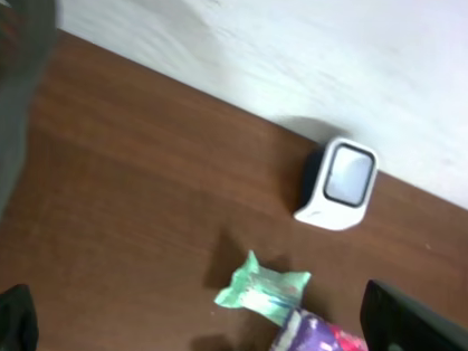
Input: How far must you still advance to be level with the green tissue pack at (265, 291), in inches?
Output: 11.3 in
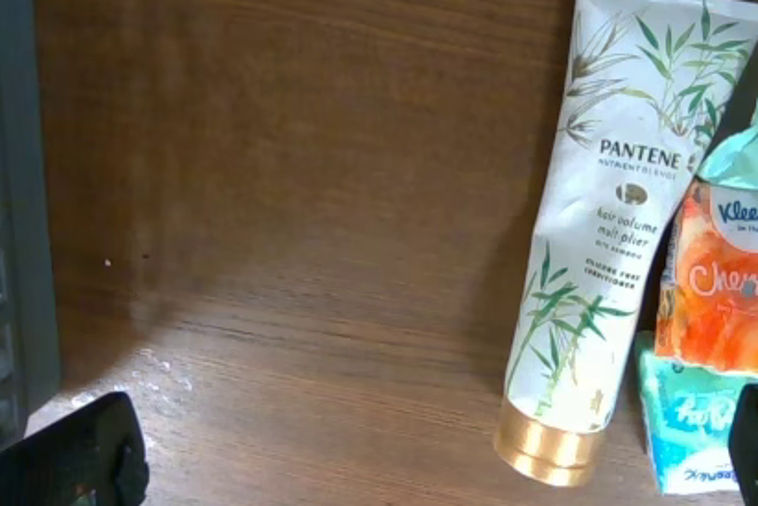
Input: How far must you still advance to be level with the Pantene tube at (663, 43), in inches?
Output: 6.6 in
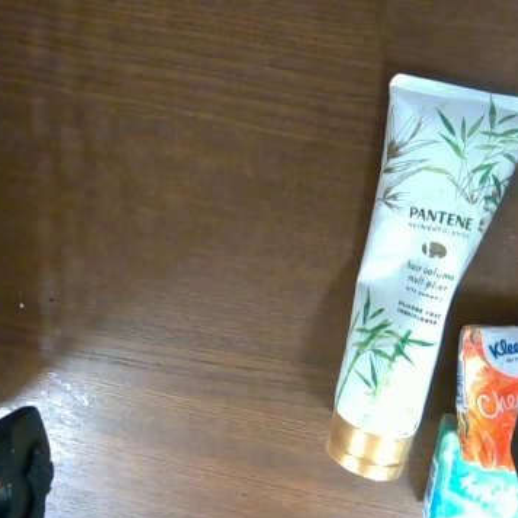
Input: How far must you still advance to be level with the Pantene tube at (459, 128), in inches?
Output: 6.7 in
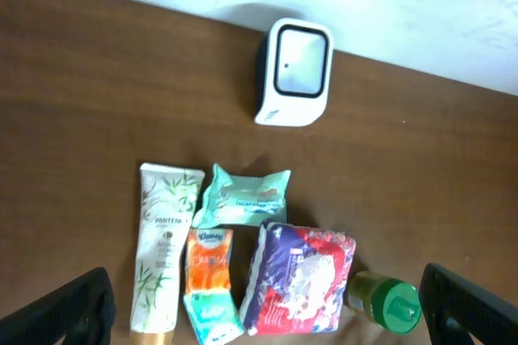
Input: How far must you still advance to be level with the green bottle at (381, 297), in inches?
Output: 8.6 in
